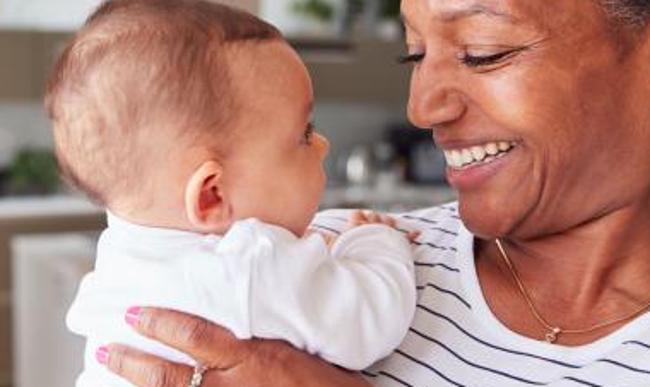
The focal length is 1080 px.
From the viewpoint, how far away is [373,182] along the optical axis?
693cm

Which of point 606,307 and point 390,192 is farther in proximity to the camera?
point 390,192

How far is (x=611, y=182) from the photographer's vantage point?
1.17 m

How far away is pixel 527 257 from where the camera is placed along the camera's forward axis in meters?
1.25

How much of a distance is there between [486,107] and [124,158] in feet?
1.24

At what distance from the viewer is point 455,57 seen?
1.10m

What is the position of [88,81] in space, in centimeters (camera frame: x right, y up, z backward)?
(-25, 12, -113)

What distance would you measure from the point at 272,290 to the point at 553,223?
330mm

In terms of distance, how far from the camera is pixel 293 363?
1075 millimetres

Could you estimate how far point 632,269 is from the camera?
1.22m

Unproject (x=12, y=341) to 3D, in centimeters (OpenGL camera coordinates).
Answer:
(-162, -77, -553)

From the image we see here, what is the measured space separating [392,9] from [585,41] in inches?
239

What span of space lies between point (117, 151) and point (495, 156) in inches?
15.4

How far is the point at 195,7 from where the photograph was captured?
1140 mm

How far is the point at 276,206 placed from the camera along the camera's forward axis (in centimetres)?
115

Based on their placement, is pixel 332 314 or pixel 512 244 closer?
pixel 332 314

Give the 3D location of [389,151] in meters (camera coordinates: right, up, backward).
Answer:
(0.42, 0.27, -7.08)

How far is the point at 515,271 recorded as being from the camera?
1.25m

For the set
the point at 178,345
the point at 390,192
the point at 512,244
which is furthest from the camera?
the point at 390,192

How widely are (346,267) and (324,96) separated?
549 centimetres

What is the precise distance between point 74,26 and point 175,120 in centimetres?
531

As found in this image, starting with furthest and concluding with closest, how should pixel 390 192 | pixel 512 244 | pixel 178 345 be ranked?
pixel 390 192
pixel 512 244
pixel 178 345

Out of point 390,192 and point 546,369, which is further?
point 390,192
